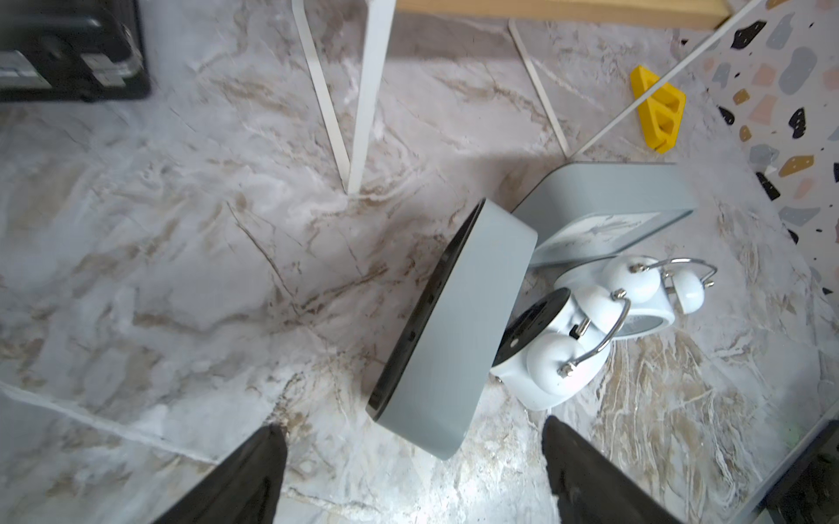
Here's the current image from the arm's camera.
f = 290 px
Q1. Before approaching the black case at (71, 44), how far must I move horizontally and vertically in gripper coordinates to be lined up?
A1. left 21.8 cm, then up 12.5 cm

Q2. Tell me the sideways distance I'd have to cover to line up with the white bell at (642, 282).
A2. right 16.4 cm

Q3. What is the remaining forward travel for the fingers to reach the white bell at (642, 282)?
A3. 12.3 cm

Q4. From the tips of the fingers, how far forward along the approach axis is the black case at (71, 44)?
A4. 16.6 cm

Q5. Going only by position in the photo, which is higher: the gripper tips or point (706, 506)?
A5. the gripper tips

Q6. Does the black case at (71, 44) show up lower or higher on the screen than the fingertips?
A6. higher

